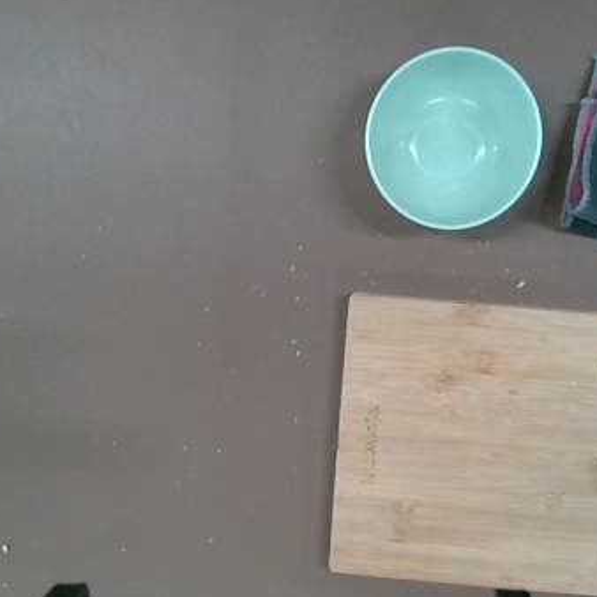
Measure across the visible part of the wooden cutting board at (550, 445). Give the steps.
Physical span ≈ 23.8 cm
Edge pixels: (539, 591), (562, 311)
Span in pixels = √((562 - 539)² + (591 - 311)²) = 281 px
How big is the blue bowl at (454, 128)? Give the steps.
Physical span ≈ 12.1 cm
Edge pixels: (453, 46), (453, 228)
Span in pixels = 228 - 46 = 182 px
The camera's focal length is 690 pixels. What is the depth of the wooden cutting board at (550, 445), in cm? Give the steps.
Distance from the camera = focal length · physical span / span in pixels = 690 · 23.8 / 281 = 58.4 cm
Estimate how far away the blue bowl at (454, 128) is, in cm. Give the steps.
Distance from the camera = focal length · physical span / span in pixels = 690 · 12.1 / 182 = 45.9 cm
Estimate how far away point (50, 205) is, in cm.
54.0
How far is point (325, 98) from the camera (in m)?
0.512
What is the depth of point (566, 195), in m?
0.503
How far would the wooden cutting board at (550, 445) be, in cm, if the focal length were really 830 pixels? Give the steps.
Distance from the camera = focal length · physical span / span in pixels = 830 · 23.8 / 281 = 70.3 cm
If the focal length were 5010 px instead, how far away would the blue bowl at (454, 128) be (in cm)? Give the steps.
Distance from the camera = focal length · physical span / span in pixels = 5010 · 12.1 / 182 = 333.1 cm
